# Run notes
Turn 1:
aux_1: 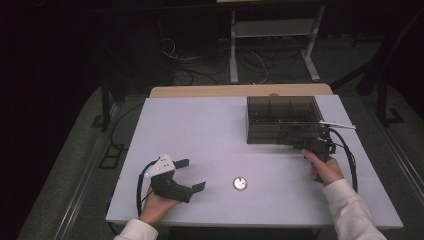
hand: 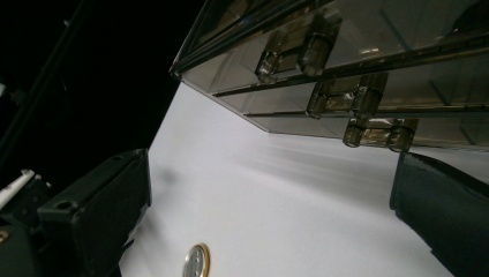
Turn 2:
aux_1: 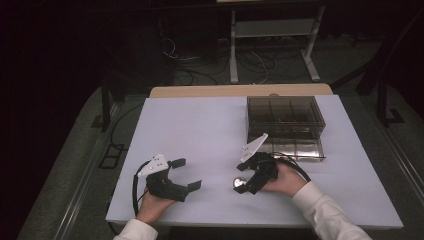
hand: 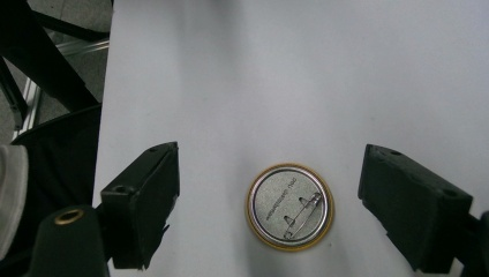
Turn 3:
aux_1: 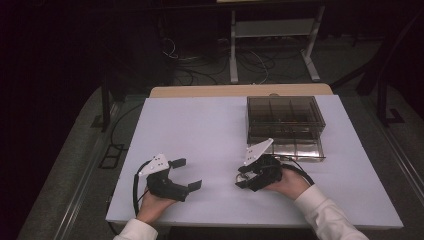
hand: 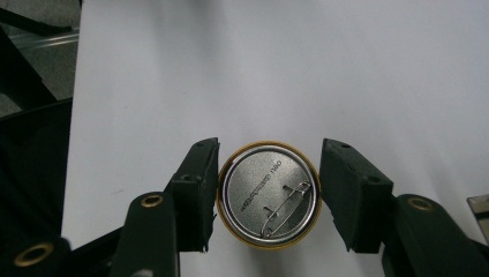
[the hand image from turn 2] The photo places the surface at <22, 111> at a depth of 106 cm.
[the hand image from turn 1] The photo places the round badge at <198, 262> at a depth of 24 cm.
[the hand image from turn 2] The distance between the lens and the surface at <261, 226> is 13 cm.
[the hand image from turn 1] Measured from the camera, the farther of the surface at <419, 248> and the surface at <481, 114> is the surface at <419, 248>.
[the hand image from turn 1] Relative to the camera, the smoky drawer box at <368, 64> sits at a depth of 9 cm.
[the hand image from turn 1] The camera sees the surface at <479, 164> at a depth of 11 cm.
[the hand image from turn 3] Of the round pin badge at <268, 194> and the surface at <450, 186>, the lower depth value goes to the round pin badge at <268, 194>.
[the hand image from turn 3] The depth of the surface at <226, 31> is 19 cm.
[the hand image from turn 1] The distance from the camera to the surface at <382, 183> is 13 cm.
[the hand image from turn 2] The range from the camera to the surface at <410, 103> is 14 cm.
